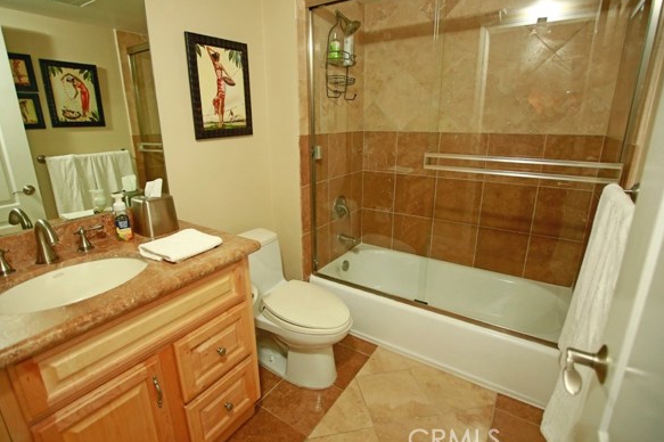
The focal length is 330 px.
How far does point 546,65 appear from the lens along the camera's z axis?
6.20 feet

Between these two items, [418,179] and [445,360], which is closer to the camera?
[445,360]

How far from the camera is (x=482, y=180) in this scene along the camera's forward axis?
2.21 meters

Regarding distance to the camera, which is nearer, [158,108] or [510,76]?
[158,108]

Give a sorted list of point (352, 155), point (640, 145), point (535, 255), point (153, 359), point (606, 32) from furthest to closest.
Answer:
1. point (352, 155)
2. point (535, 255)
3. point (606, 32)
4. point (640, 145)
5. point (153, 359)

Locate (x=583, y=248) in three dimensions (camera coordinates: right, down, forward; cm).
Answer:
(141, 15, 185)

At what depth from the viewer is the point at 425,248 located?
2508 millimetres

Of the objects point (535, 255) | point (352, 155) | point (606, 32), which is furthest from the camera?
point (352, 155)

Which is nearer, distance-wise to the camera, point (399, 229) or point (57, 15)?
point (57, 15)

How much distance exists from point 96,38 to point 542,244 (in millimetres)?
2563

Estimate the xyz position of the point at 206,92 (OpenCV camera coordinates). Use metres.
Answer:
(-0.64, -0.65, 1.64)

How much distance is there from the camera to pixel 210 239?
1.27m

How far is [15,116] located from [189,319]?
2.98ft

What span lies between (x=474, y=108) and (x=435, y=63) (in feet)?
1.33

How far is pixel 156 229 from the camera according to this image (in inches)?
53.8

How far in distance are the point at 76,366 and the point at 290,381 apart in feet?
3.69

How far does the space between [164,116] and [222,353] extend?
1.08 meters

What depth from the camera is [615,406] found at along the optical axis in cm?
48

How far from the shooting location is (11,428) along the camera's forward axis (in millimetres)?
764

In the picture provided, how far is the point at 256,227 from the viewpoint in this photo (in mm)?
2111

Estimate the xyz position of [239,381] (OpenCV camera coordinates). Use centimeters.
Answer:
(-39, 68, 140)

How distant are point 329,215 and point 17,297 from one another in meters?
1.71

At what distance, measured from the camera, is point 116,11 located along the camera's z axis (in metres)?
1.28
